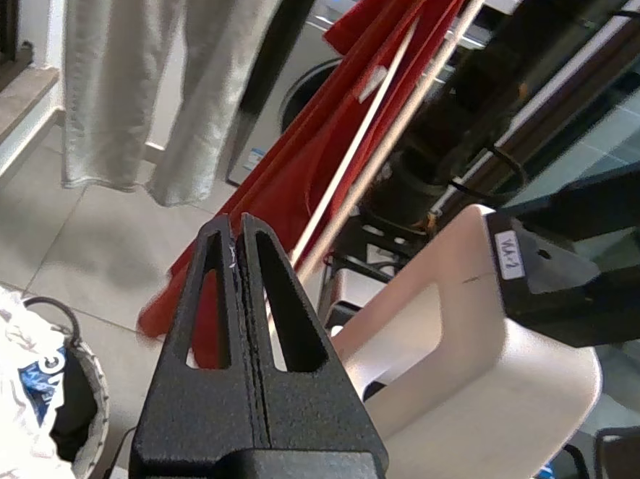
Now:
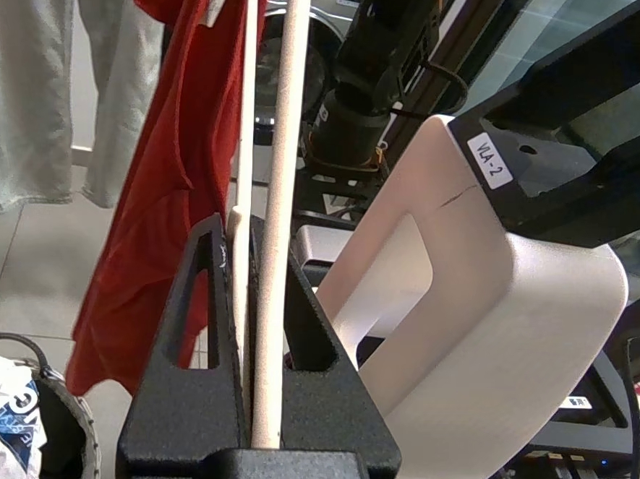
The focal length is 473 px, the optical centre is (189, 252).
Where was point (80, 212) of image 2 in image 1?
[136, 203]
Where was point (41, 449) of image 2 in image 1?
[57, 409]
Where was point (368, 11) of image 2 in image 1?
[451, 91]
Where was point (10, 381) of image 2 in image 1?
[44, 342]
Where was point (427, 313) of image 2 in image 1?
[428, 369]
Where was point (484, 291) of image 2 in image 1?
[476, 361]
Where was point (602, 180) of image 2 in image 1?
[591, 295]
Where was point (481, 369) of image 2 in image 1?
[463, 427]
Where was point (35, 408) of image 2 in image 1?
[60, 372]
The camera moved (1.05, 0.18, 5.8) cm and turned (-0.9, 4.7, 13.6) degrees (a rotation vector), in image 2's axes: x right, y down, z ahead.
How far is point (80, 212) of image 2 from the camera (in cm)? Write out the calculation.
In image 1: (136, 203)
Lens distortion: small
With the camera's turn undone = (136, 203) rotated by (0.9, -4.7, -13.6) degrees = (85, 214)
Parallax in x = 85 - 80 = 5 px, too small to triangulate
Estimated depth ≈ 162.6 cm
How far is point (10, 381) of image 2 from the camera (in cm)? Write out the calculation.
In image 1: (44, 342)
Lens distortion: small
With the camera's turn undone = (44, 342) rotated by (0.9, -4.7, -13.6) degrees = (27, 374)
Parallax in x = 27 - 10 = 17 px
Pixels from centre = 27 - 189 = -162 px
Depth = (focal length · move right - pixels from centre · move ahead) / parallax = (473 · 1.05 - (-162) · 5.8) / 17 = (496.65 - (-939.6)) / 17 = 1436.25 / 17 = 84.5 cm
